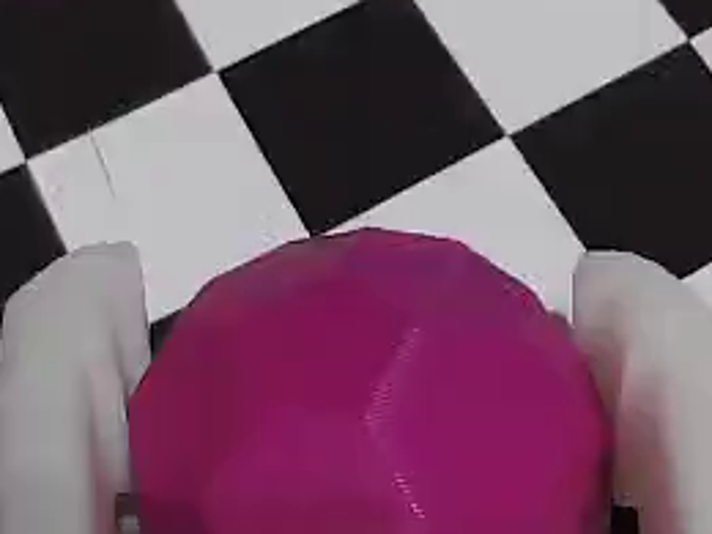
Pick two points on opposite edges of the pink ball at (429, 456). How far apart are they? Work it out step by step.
Actual span ≈ 3.3 cm
Edges: (138, 505), (608, 427)
Apparent span = √((608 - 138)² + (505 - 427)²) = 476 px
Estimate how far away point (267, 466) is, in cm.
9.1
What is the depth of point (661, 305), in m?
0.105
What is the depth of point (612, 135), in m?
0.137
